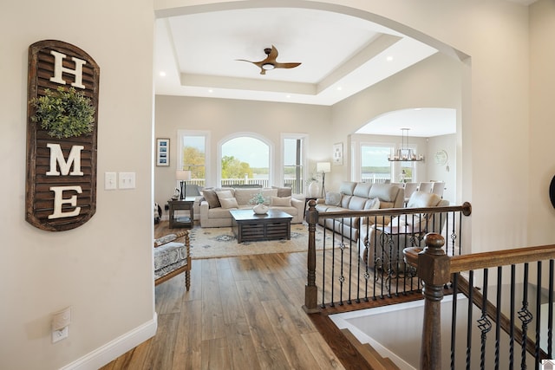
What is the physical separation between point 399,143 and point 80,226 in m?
12.0

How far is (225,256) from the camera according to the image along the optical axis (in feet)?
13.3

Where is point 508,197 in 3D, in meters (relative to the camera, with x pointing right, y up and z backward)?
(2.53, -0.14, -2.96)

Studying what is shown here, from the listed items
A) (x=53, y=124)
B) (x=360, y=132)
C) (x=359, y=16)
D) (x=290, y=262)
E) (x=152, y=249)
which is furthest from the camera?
(x=360, y=132)

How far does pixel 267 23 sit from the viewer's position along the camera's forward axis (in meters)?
4.10

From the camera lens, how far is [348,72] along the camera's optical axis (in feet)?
18.1

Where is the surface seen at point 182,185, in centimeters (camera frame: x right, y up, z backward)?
(-245, -2, -697)

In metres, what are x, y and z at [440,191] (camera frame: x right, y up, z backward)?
(5.37, -0.20, -8.88)

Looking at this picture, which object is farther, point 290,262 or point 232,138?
point 232,138

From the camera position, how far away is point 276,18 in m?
3.96

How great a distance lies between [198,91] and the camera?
6.73m

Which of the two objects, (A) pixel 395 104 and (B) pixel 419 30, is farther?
(A) pixel 395 104

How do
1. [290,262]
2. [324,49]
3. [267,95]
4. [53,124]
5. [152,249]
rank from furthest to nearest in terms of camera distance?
[267,95] > [324,49] > [290,262] > [152,249] > [53,124]

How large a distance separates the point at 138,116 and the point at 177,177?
4519 millimetres

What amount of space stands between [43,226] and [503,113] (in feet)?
13.6

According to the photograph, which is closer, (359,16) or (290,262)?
(359,16)

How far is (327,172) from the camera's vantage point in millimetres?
7621

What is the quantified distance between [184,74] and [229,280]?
5007 mm

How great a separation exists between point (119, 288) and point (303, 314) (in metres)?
1.50

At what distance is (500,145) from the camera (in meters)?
2.92

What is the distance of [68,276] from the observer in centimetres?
165

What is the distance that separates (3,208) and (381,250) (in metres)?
3.51

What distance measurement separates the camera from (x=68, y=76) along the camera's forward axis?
63.0 inches
